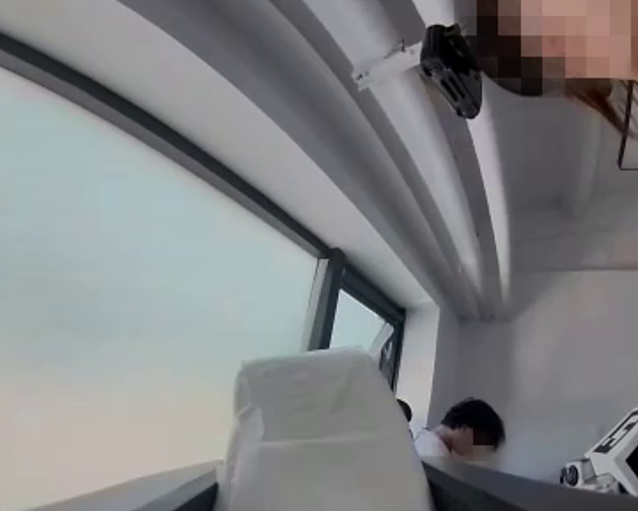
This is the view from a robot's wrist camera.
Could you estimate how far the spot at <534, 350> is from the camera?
191.4cm.
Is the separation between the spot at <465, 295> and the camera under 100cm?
No.
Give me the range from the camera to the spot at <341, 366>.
9.6cm.
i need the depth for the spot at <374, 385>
9.2cm.
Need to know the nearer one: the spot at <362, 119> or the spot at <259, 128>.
The spot at <259, 128>.
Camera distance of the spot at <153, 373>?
66.8cm.
